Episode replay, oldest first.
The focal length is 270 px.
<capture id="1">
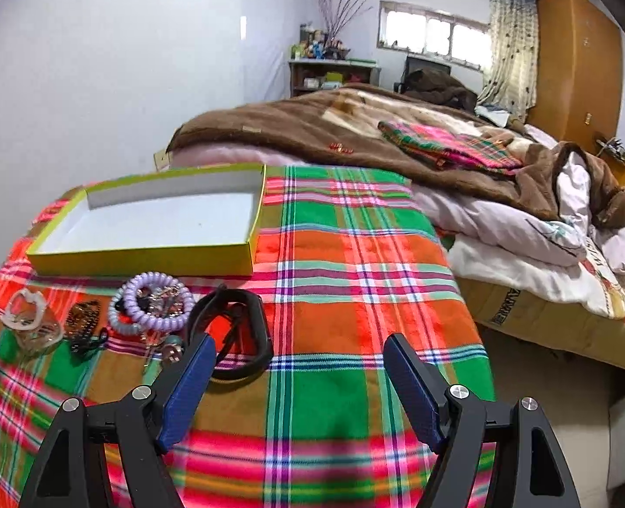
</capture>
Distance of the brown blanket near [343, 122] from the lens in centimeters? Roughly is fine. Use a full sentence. The brown blanket near [343, 122] has a depth from the camera of 68 cm.
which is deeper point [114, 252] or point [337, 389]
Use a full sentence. Between point [114, 252] and point [337, 389], the one lying at greater depth is point [114, 252].
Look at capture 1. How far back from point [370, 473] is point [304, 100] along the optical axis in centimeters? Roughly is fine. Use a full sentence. From the camera, point [304, 100] is more distant than point [370, 473] by 63 cm.
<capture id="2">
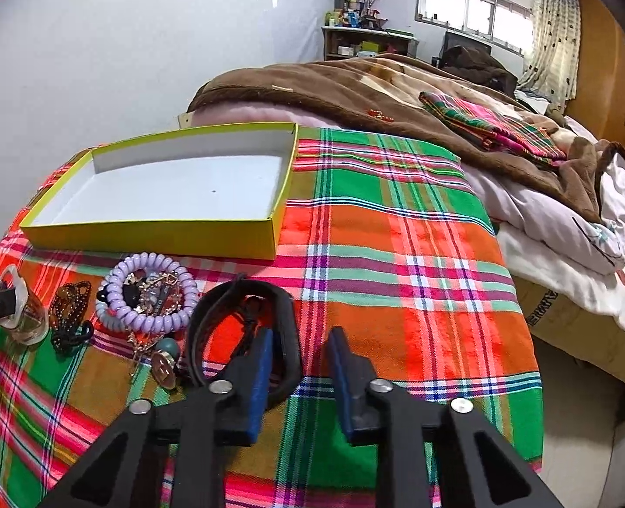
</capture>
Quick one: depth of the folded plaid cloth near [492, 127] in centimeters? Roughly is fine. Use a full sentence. The range from the camera to the folded plaid cloth near [492, 127] is 40 cm.
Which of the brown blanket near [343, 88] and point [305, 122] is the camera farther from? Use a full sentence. In terms of distance to the camera, between the brown blanket near [343, 88] and point [305, 122] the larger belongs to the brown blanket near [343, 88].
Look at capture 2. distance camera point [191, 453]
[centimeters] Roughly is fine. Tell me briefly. Along the camera's viewing axis, point [191, 453] is 5 cm out.
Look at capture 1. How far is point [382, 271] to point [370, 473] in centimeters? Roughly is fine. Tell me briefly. Straight-line distance, point [382, 271] to point [370, 473]: 16 cm.
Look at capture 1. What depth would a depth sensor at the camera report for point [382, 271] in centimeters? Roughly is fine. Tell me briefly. The range from the camera to point [382, 271] is 22 cm.
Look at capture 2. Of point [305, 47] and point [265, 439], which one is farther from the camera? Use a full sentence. Of point [265, 439] and point [305, 47], the camera is farther from point [305, 47].
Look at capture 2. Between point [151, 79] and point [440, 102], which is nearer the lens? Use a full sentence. Of the two, point [440, 102] and point [151, 79], the one nearest the camera is point [440, 102].
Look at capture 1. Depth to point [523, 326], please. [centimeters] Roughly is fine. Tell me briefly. The scene depth at point [523, 326] is 45 cm.
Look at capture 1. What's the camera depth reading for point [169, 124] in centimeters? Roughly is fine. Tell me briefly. The depth of point [169, 124] is 109 cm.
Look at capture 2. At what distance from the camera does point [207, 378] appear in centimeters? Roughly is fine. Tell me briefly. Along the camera's viewing axis, point [207, 378] is 11 cm out.
